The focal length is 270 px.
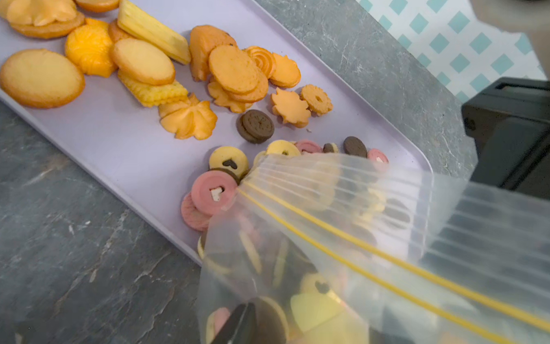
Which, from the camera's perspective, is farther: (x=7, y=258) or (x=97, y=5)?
(x=97, y=5)

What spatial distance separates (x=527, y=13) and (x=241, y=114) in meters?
0.22

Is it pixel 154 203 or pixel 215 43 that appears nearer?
pixel 154 203

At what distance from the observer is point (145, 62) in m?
0.21

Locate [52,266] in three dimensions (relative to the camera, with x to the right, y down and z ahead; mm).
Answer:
(-112, 45, 158)

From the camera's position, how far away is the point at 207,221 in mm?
188

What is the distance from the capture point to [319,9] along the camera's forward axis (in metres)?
0.46

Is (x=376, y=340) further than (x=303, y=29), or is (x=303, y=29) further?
(x=303, y=29)

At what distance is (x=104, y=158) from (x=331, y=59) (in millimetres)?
312

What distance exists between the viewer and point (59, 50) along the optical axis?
8.56 inches

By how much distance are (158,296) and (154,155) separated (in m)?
0.09

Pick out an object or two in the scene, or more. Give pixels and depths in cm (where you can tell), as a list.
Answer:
- tray [119,139]: 20.2 cm
- ziploc bag [424,233]

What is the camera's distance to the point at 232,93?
0.752 feet

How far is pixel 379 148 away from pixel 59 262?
0.975ft

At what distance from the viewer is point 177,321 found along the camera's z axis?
6.47 inches

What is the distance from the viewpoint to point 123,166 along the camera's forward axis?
0.19 meters

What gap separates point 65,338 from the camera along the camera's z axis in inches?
5.75

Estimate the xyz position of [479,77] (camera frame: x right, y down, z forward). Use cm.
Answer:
(43.6, -18.7, 52.4)
